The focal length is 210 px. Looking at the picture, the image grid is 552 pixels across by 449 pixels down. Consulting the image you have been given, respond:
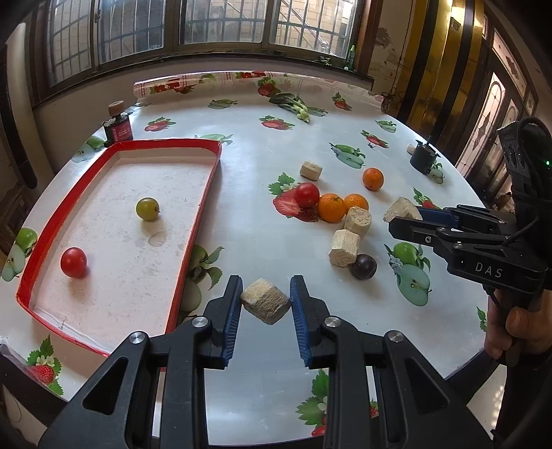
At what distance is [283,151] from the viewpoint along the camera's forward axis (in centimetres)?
35.0

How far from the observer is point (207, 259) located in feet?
0.653

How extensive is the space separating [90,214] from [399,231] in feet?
1.146

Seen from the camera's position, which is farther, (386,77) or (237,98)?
(386,77)

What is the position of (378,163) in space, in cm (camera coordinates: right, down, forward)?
(23.1, -12.8, 37.6)

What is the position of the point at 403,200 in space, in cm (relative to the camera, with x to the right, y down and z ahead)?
(12.1, -2.3, 15.7)

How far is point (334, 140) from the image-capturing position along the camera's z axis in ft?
1.365

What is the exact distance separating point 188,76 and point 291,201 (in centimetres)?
49.2

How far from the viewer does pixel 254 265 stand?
0.201 meters

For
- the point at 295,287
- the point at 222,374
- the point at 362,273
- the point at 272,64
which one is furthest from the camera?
the point at 272,64

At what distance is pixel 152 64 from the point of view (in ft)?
3.002

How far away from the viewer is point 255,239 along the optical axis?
0.729 ft

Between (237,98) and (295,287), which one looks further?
(237,98)

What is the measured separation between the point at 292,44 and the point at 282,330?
1658mm

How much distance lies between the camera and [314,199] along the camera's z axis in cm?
24.7

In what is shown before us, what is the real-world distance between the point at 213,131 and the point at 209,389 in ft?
1.345

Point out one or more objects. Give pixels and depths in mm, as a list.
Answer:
- red tray [167, 230]: 214 mm
- clustered oranges [331, 207]: 234 mm

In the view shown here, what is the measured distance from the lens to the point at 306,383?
0.132 m
